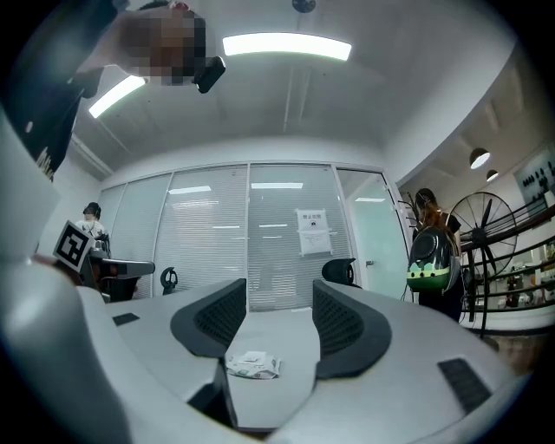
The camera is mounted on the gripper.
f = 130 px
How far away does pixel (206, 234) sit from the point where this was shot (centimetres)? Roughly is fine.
126 cm

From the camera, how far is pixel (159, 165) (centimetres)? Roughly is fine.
157 cm

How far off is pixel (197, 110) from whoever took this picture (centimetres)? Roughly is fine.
172 cm

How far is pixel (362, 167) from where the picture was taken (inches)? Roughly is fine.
65 in

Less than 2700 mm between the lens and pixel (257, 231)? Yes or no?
yes

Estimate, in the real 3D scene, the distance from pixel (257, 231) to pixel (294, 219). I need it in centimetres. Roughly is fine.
39 cm

